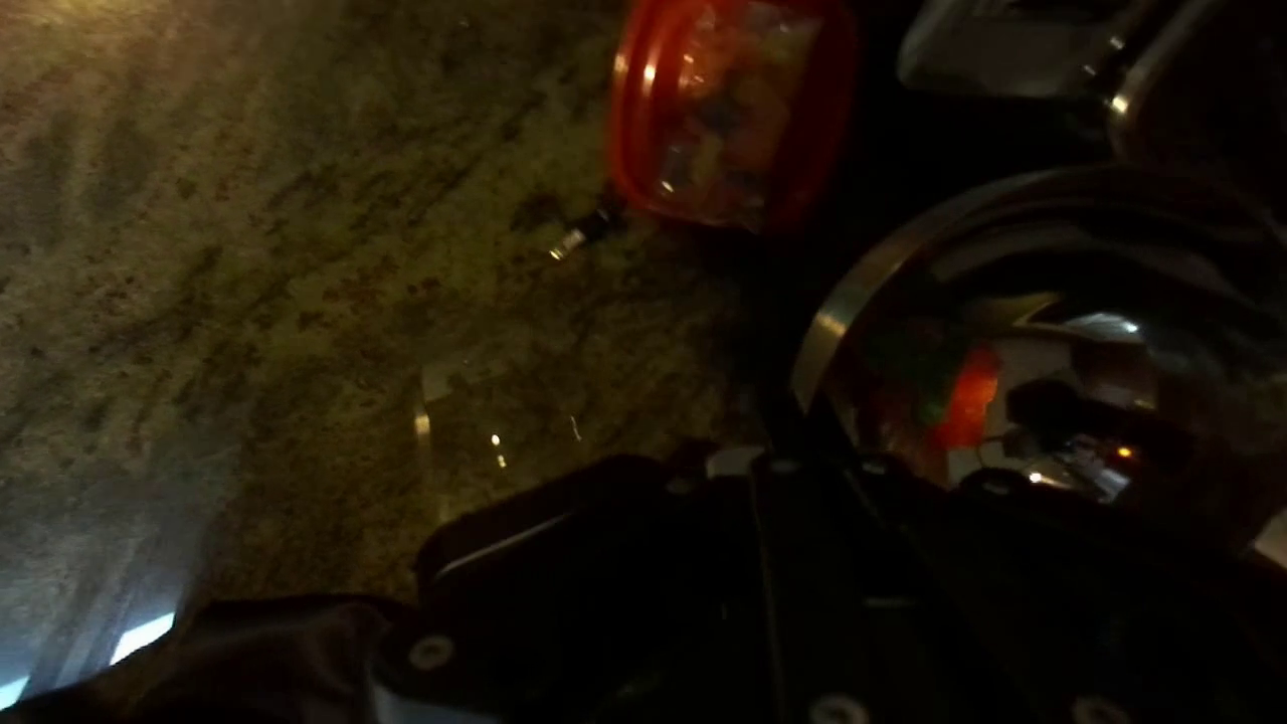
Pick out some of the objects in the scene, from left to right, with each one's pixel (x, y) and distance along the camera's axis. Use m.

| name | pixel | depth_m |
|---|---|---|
| small black metal object | [606, 217] | 0.477 |
| red plastic container | [647, 106] | 0.441 |
| metal bowl | [1111, 335] | 0.178 |

